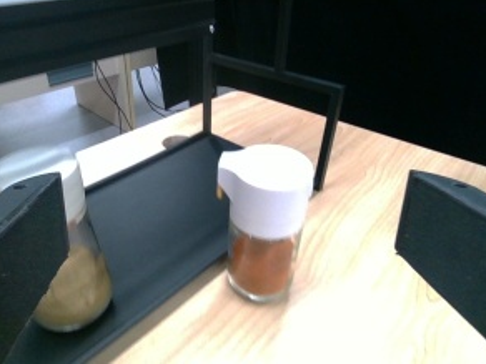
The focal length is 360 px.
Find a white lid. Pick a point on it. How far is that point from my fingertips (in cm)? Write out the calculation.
Where the fingertips would meet: pixel (222, 189), depth ≈ 11.4 cm
White lid: pixel (265, 172), depth ≈ 25.9 cm
Forward = object depth − fingertip depth = 25.9 − 11.4 = 14.5 cm
Right of the fingertips ≈ 4.3 cm
Down from the fingertips ≈ -0.3 cm
Total distance = √(forward² + right² + down²) = √(14.5² + 4.3² + (-0.3)²) = 15.1 cm
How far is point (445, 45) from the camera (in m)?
0.670
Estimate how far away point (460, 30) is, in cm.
64.7
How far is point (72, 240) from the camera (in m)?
0.265
